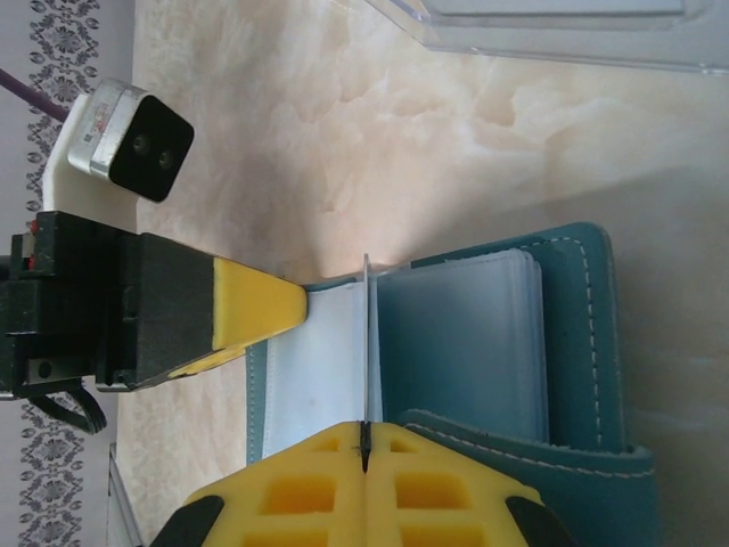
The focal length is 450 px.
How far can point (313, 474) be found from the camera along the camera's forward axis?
7.0cm

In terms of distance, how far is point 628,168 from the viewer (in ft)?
0.311

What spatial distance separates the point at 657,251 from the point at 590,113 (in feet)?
0.115

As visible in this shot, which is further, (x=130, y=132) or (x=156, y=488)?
(x=156, y=488)

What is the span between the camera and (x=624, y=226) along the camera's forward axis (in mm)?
95

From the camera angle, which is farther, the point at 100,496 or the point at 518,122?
the point at 100,496

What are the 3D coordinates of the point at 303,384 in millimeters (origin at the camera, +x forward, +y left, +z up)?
(176, 24, -42)

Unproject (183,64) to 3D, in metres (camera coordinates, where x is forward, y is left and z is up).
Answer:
(0.369, 0.150, 0.178)

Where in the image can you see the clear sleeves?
[456, 331]

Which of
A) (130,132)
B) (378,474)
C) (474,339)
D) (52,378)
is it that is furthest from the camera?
(130,132)

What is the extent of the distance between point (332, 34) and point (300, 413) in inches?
6.16

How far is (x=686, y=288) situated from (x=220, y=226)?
262 millimetres

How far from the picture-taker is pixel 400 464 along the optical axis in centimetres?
7.2

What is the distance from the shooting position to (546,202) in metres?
0.110

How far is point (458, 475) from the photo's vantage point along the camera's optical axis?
0.069 meters

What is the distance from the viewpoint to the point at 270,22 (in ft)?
0.780

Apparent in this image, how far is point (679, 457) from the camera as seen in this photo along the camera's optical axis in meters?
0.087

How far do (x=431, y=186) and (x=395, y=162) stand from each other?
2.0 cm
